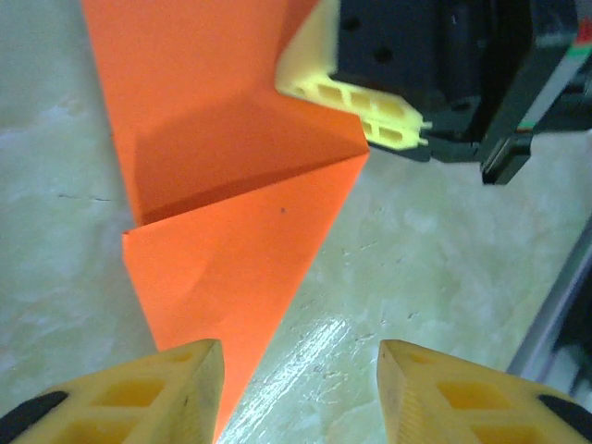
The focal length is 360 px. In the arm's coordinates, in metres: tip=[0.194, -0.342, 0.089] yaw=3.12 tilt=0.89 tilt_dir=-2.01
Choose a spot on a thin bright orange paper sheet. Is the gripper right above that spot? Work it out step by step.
Thin bright orange paper sheet: pixel (241, 171)
Where the gripper would land: (245, 331)
Offset right in the picture ≈ -0.007 m
Offset up in the picture ≈ 0.061 m
Picture right, in the arm's axes = (cos(yaw), sin(yaw)) = (cos(3.12), sin(3.12)) = (-1.000, 0.022)
Picture up, in the arm's axes = (-sin(yaw), cos(yaw)) = (-0.022, -1.000)
Move = offset right × picture right + offset up × picture up = -0.007 × (-1.000, 0.022) + 0.061 × (-0.022, -1.000) = (0.006, -0.061) m
Goal = tip + move = (0.194, -0.342) + (0.006, -0.061) = (0.200, -0.403) m
Distance to move = √(0.006² + (-0.061)²) = 0.061 m
Lined up (within 0.02 m)? 0.061 ≥ 0.02, so no
